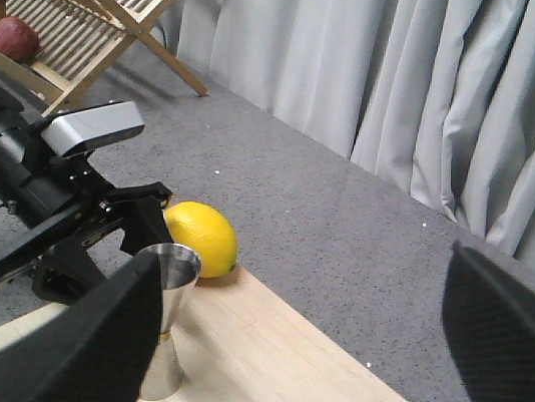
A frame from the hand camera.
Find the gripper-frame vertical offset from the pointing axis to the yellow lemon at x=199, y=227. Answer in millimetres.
158 millimetres down
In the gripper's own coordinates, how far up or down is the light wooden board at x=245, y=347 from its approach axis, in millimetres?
237 millimetres down
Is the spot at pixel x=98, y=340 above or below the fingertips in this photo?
below
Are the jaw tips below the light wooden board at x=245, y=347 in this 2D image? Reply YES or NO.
NO
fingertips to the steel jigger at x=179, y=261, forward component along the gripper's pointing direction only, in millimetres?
199 millimetres
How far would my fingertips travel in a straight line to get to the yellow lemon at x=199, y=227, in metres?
0.362 metres
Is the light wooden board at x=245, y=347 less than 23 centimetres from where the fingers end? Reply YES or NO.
NO
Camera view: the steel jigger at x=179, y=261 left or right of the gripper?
left
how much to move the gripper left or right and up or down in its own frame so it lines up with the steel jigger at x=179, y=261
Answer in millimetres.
90 millimetres left, 123 millimetres down
